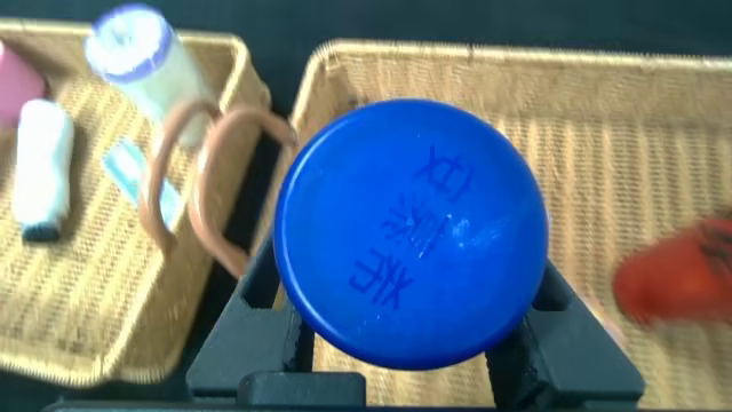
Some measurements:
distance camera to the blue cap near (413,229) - 6.7 centimeters.
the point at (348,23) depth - 41.3 centimeters.
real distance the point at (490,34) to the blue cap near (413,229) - 38.6 centimeters.
